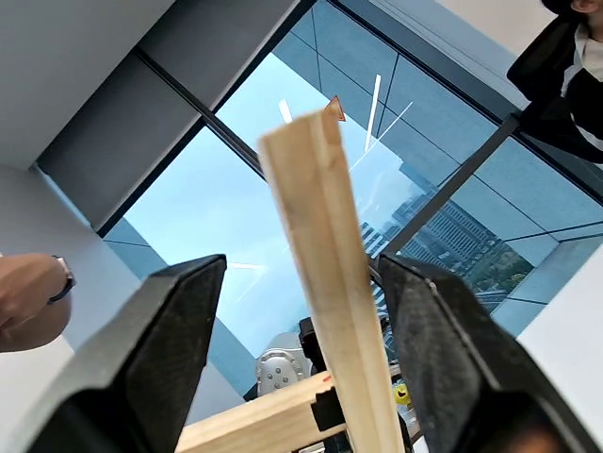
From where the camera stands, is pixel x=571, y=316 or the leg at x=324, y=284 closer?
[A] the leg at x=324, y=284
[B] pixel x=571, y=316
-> [A] the leg at x=324, y=284
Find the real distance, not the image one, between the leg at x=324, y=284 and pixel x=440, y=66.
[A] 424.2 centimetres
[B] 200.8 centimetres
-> [B] 200.8 centimetres
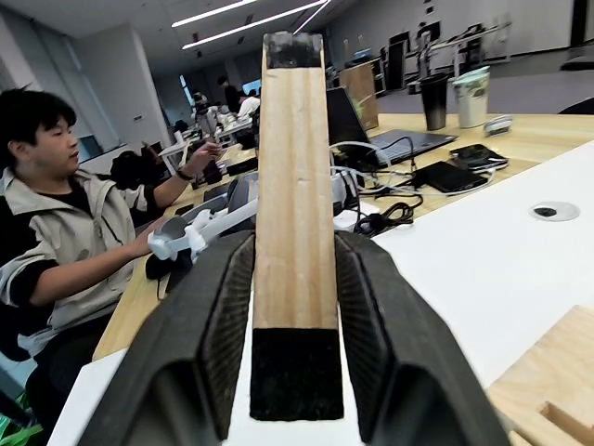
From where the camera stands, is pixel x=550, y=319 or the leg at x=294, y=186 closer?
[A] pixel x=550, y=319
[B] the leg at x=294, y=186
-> [B] the leg at x=294, y=186
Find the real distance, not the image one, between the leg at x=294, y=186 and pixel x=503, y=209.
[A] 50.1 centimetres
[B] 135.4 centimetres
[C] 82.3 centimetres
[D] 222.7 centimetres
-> [A] 50.1 centimetres
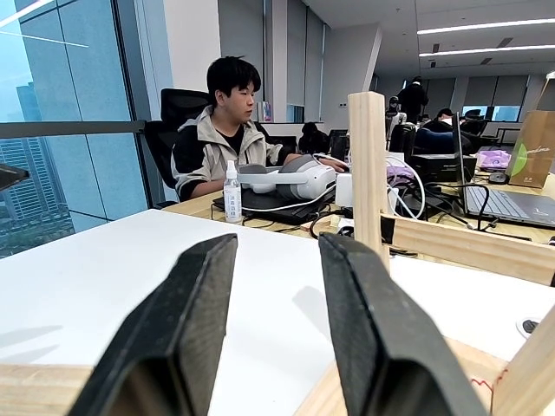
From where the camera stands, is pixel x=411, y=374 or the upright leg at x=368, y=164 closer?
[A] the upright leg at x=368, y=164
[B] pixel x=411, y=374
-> [B] pixel x=411, y=374
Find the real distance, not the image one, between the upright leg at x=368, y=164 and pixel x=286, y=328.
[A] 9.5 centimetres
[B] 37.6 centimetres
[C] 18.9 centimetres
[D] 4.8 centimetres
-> [C] 18.9 centimetres
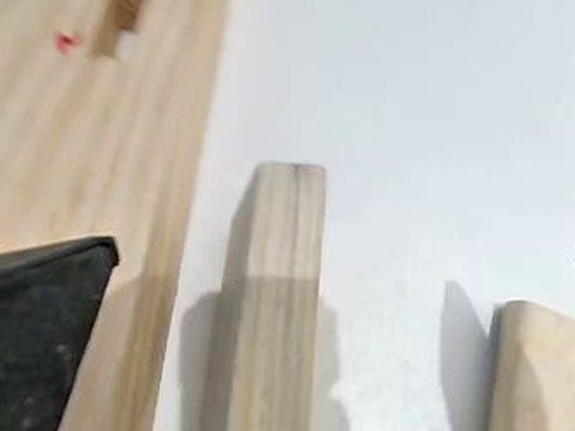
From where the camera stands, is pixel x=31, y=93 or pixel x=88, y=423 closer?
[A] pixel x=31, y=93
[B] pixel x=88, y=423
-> [B] pixel x=88, y=423
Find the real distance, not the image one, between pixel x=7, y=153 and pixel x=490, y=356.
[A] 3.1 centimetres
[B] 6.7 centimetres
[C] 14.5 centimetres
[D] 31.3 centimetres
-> [C] 14.5 centimetres
